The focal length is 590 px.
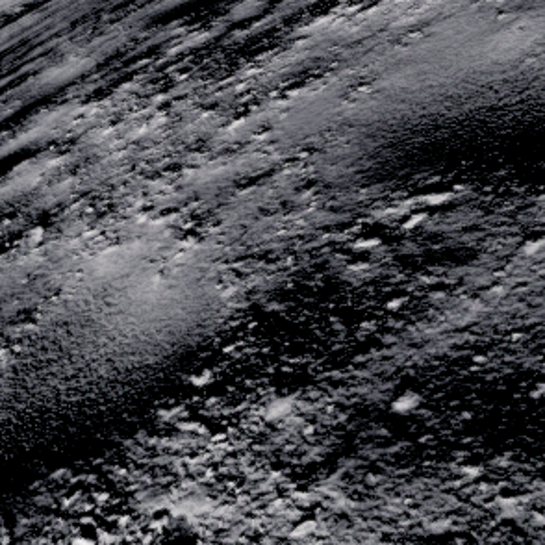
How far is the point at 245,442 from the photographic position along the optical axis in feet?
4.27

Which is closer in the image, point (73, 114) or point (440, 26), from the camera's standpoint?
point (440, 26)

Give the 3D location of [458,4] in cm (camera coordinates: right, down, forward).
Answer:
(77, -110, 225)

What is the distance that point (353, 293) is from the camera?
4.68ft

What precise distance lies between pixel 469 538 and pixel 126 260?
1.55m

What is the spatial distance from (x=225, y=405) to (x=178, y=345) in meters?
0.31

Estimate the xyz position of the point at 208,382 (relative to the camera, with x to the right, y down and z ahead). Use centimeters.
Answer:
(-14, 25, 149)

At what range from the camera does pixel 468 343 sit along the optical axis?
3.78 feet

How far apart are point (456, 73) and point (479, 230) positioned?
31.7 inches

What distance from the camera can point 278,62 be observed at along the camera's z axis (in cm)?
285

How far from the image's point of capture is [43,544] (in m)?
1.43

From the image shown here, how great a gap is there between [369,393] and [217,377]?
1.40ft

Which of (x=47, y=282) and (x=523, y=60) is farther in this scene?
(x=47, y=282)

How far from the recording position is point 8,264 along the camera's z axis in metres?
2.76

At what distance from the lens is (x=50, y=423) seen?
1727 mm

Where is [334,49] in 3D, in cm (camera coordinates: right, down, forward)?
(29, -103, 260)

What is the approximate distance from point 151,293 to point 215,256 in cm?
24

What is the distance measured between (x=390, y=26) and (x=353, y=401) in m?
1.85

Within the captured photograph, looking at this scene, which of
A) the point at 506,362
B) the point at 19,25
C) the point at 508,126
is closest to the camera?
the point at 506,362

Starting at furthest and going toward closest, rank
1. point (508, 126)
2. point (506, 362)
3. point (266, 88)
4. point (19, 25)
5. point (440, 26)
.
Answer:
point (19, 25) → point (266, 88) → point (440, 26) → point (508, 126) → point (506, 362)

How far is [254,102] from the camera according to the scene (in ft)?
8.64

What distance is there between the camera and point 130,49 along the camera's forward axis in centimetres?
476
